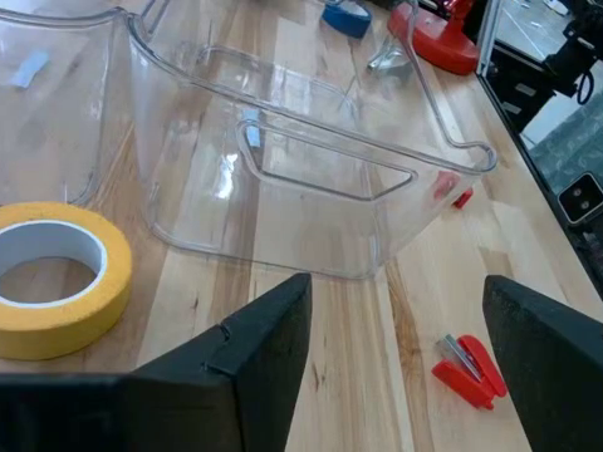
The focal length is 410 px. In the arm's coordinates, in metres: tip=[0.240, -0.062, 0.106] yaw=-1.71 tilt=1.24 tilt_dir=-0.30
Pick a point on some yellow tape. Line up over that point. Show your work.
Yellow tape: pixel (40, 275)
Where the gripper would land: below the image
Offset right in the image ≈ -0.122 m
Offset up in the image ≈ 0.055 m
Image right, in the arm's axes = (cos(yaw), sin(yaw)) = (cos(-1.71), sin(-1.71)) = (-0.139, -0.990)
Image up, in the arm's axes = (-sin(yaw), cos(yaw)) = (0.990, -0.139)
Move = offset right × image right + offset up × image up = -0.122 × (-0.139, -0.990) + 0.055 × (0.990, -0.139) = (0.071, 0.113) m
Goal = tip + move = (0.240, -0.062) + (0.071, 0.113) = (0.311, 0.051) m
Length of the move = √(0.071² + 0.113²) = 0.133 m
Lined up before moving (within 0.02 m)? 0.133 ≥ 0.02, so no
